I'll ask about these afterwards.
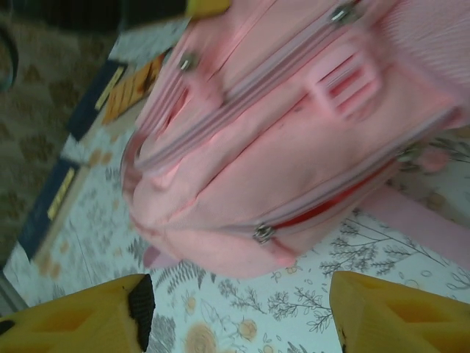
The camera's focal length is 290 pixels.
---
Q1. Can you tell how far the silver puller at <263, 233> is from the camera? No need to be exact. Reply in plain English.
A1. The camera sees the silver puller at <263, 233> at a depth of 7 in.

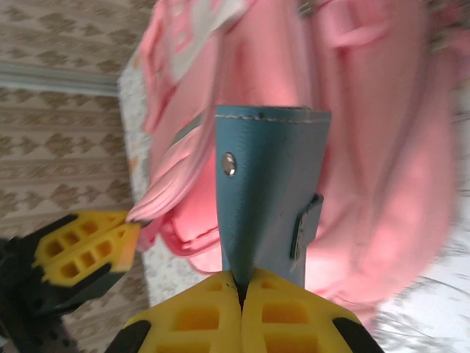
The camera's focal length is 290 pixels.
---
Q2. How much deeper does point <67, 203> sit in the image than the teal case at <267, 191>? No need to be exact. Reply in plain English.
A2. Depth-wise, point <67, 203> exceeds the teal case at <267, 191> by 26 in.

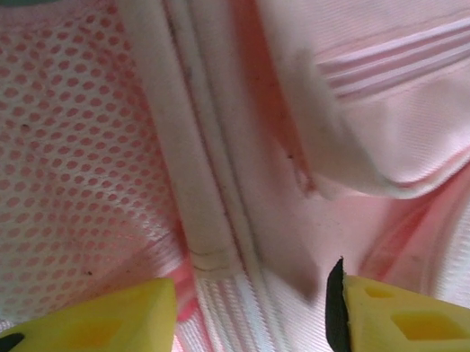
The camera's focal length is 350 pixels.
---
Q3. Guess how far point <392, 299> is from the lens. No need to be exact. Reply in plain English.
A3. Point <392, 299> sits 3 in from the camera.

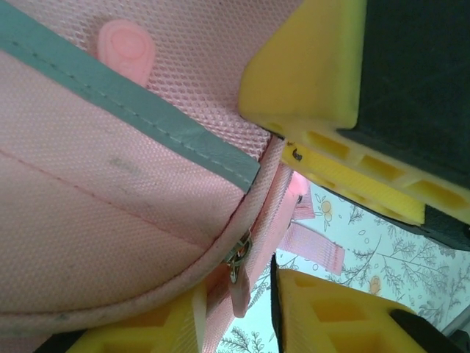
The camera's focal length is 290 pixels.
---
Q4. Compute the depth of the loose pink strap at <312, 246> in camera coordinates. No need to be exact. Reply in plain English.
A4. Seen from the camera, the loose pink strap at <312, 246> lies at a depth of 10 in.

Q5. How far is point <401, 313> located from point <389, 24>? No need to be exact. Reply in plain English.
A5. The real-world distance between point <401, 313> and point <389, 24> is approximately 2 in.

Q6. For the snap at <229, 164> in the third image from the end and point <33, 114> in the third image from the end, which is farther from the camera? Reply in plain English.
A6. When the snap at <229, 164> in the third image from the end and point <33, 114> in the third image from the end are compared by camera distance, the farther is point <33, 114> in the third image from the end.

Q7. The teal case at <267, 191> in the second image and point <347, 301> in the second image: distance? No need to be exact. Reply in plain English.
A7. As the crow flies, the teal case at <267, 191> in the second image to point <347, 301> in the second image is 8 in.

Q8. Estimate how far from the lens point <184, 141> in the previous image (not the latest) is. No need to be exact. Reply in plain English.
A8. The z-distance from the camera to point <184, 141> in the previous image (not the latest) is 3 in.

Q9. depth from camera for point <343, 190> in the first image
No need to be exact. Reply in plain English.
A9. Point <343, 190> in the first image lies at roughly 7 in from the camera.

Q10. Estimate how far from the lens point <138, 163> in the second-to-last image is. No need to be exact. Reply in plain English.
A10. The image puts point <138, 163> in the second-to-last image at a depth of 3 in.

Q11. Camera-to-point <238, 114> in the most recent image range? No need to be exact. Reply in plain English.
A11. The camera sees point <238, 114> in the most recent image at a depth of 3 in.

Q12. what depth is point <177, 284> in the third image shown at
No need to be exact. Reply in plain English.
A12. The image puts point <177, 284> in the third image shown at a depth of 4 in.

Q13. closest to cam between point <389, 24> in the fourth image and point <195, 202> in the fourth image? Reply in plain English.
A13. Between point <389, 24> in the fourth image and point <195, 202> in the fourth image, the lens is nearest to point <389, 24> in the fourth image.

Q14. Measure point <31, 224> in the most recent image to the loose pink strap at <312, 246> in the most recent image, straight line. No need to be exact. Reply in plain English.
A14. The direct distance between point <31, 224> in the most recent image and the loose pink strap at <312, 246> in the most recent image works out to 9 in.

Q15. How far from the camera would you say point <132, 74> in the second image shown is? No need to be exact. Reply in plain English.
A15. Point <132, 74> in the second image shown has a depth from the camera of 28 in.

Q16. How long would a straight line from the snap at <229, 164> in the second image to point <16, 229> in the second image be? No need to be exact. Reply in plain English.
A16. The segment joining the snap at <229, 164> in the second image and point <16, 229> in the second image has a length of 32 in.

